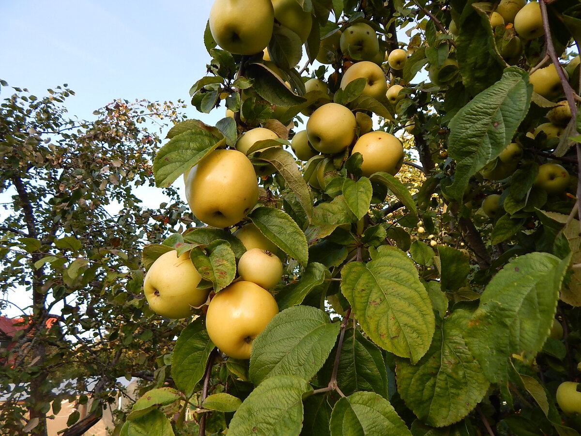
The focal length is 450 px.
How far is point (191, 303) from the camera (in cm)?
44.5
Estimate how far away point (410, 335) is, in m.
0.36
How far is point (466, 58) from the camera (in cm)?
44.1
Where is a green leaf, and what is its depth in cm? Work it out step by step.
Location: (487, 126)
Opposite edges: (447, 190), (523, 71)
Apparent span = √((523 − 447)² + (190 − 71)²) = 141 px
Actual span ≈ 11.5 cm
Depth = focal length × actual span ÷ apparent span = 450 × 11.5 ÷ 141 = 36.7 cm
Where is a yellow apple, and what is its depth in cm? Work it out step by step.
Location: (239, 317)
Opposite edges: (220, 349), (258, 285)
Apparent span = √((258 − 220)² + (349 − 285)²) = 74 px
Actual span ≈ 6.8 cm
Depth = focal length × actual span ÷ apparent span = 450 × 6.8 ÷ 74 = 41.4 cm
